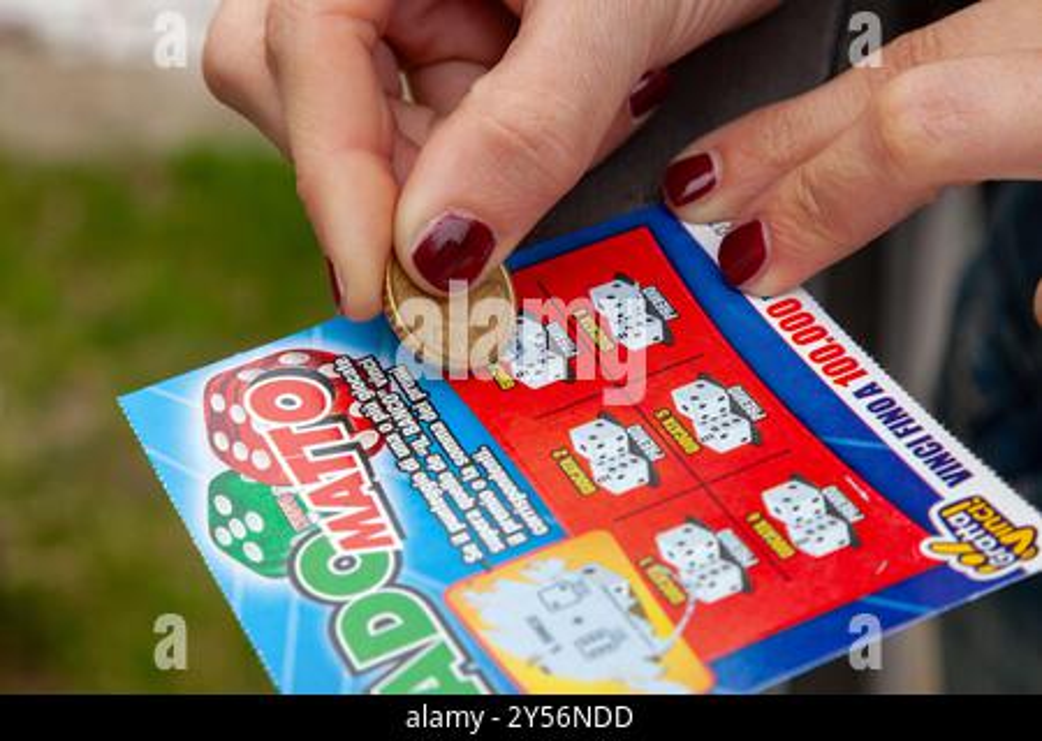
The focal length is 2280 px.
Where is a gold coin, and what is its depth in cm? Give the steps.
Location: (452, 320)
Endpoints: (385, 309), (512, 329)
Apparent size = sqrt((512 - 385)^2 + (329 - 309)^2) = 129 px
Real size: about 2.1 cm
Depth = focal length * real size / apparent size = 2280 * 2.1 / 129 = 37.1 cm
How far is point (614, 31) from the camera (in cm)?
37.9
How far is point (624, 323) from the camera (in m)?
0.38
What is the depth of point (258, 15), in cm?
41.9
